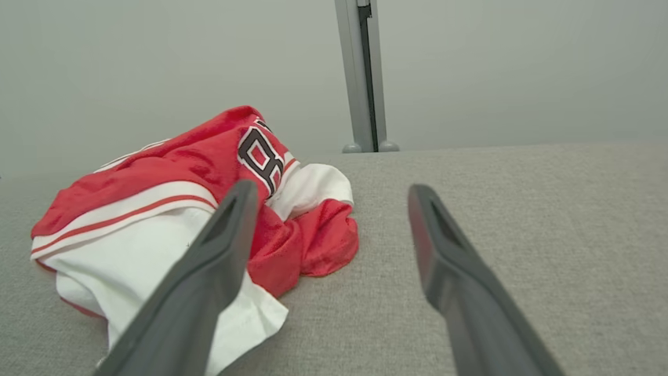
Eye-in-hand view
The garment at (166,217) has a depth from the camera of 21.3 centimeters.
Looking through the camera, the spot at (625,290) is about 21.9 centimeters away.
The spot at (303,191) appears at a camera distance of 29.3 centimeters.
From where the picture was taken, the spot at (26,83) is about 82.2 centimeters away.
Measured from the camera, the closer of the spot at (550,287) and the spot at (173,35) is the spot at (550,287).
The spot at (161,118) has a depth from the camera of 79.9 centimeters.
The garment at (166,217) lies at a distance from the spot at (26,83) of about 87.9 centimeters.
